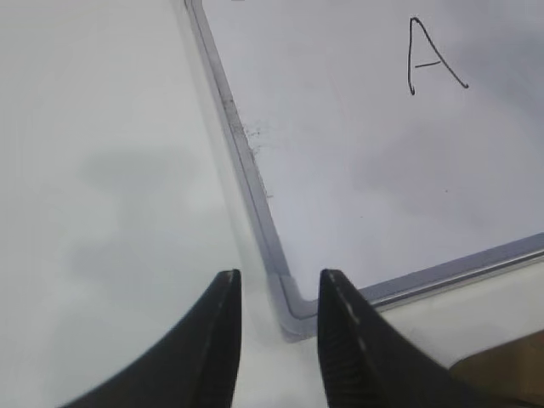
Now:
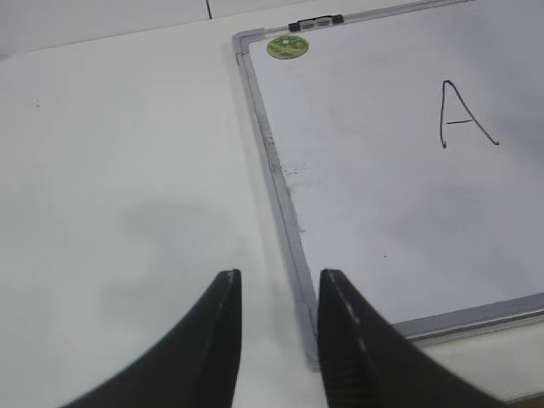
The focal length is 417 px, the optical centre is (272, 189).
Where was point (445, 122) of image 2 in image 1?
[414, 66]
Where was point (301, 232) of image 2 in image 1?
[268, 198]
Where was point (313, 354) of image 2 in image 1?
[289, 326]
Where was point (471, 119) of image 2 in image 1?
[440, 61]
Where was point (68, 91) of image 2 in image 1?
out of view
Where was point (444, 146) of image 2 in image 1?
[413, 92]
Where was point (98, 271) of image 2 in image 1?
[50, 258]
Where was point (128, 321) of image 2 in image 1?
[90, 310]
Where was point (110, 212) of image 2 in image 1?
[56, 190]
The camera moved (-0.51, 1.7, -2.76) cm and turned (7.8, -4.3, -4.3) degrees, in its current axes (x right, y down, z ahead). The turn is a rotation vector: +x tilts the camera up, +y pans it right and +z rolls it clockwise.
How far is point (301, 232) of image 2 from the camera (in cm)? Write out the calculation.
Same point in image 1: (268, 198)
Lens distortion: small
Without the rotation = (268, 198) rotated by (-7.8, 4.3, 4.3) degrees = (297, 256)
Disparity in y = 256 - 232 = 24 px
Pixels from centre = 256 - 189 = 67 px
Depth = (focal length * move down - pixels from centre * move ahead) / disparity = (417 * 1.7 - 67 * (-2.76)) / 24 = (708.9 - (-184.92)) / 24 = 893.82 / 24 = 37.2 cm
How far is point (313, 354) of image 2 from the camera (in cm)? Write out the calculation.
Same point in image 1: (289, 326)
Lens distortion: small
Without the rotation = (289, 326) rotated by (-7.8, 4.3, 4.3) degrees = (309, 395)
Disparity in y = 395 - 354 = 41 px
Pixels from centre = 395 - 189 = 206 px
Depth = (focal length * move down - pixels from centre * move ahead) / disparity = (417 * 1.7 - 206 * (-2.76)) / 41 = (708.9 - (-568.56)) / 41 = 1277.46 / 41 = 31.2 cm
